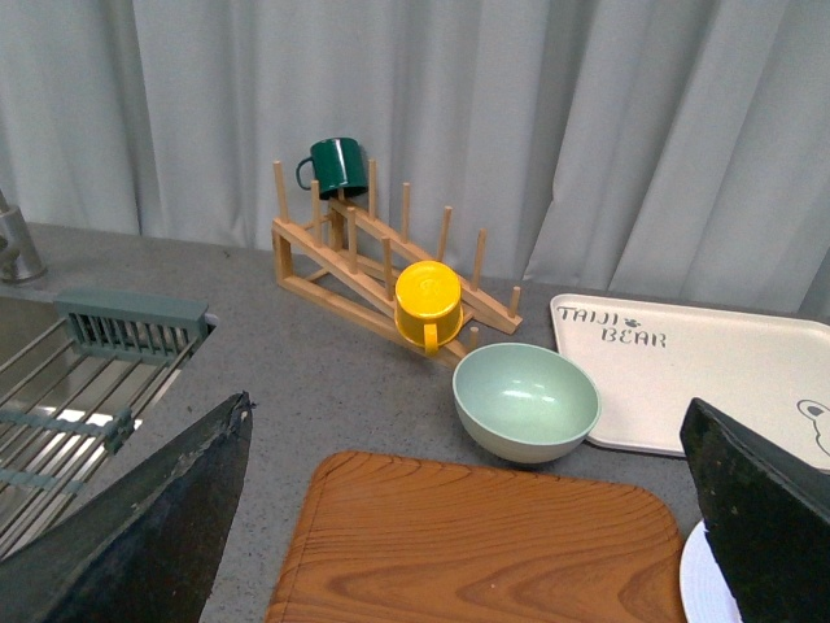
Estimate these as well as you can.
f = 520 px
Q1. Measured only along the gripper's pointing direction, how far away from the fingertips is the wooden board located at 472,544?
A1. The wooden board located at 472,544 lies ahead of the gripper tips, along the gripper axis, by 0.178 meters.

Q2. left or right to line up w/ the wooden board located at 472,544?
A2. Compared with the jaws, the wooden board located at 472,544 is off to the right.

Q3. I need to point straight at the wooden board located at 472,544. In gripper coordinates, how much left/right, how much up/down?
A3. The sideways and vertical offset from the gripper's axis to the wooden board located at 472,544 is 0.035 meters to the right and 0.281 meters down.

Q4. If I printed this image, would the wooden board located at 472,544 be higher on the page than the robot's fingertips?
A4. No.

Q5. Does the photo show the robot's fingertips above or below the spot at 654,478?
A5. The robot's fingertips appear above the spot at 654,478 in the photo.

